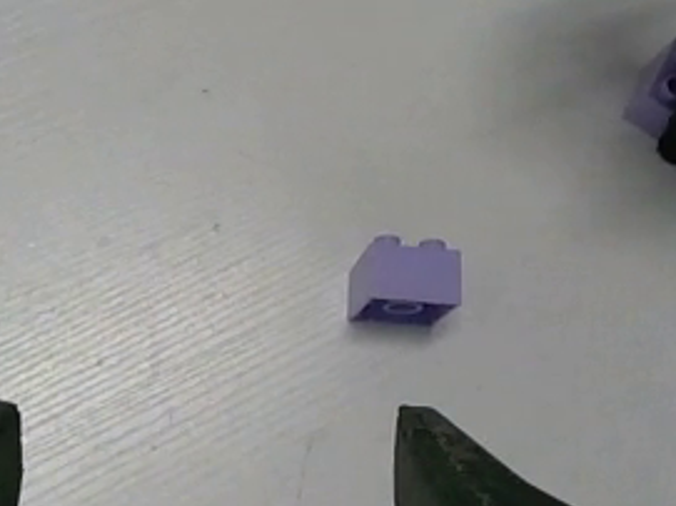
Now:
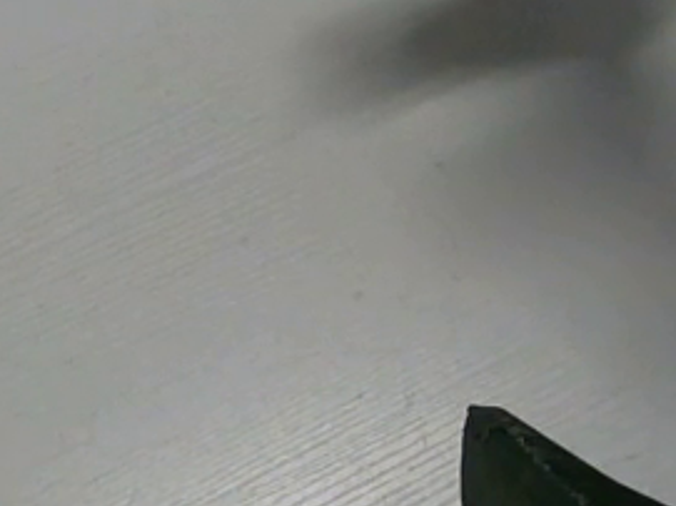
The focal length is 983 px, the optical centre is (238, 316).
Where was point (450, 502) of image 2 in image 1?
[194, 483]
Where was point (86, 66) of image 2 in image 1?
out of view
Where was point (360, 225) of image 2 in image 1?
[110, 156]
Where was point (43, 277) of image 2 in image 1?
out of view
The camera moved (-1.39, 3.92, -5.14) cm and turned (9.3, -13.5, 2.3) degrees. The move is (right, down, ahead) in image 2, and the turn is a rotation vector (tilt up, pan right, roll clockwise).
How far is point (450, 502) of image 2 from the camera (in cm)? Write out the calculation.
Same point in image 1: (194, 483)
Lens distortion: small
Without the rotation = (194, 483) rotated by (-9.3, 13.5, -2.3) degrees = (442, 656)
Shift in y = 656 - 502 = 154 px
Pixels from centre = 656 - 316 = 340 px
Depth = (focal length * move down - pixels from centre * move ahead) / shift = (983 * 3.92 - 340 * (-5.14)) / 154 = (3853.36 - (-1747.6)) / 154 = 5600.96 / 154 = 36.4 cm
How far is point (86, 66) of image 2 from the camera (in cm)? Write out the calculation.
Same point in image 1: out of view, so can't triangulate
Depth by eye ~ 46.8 cm
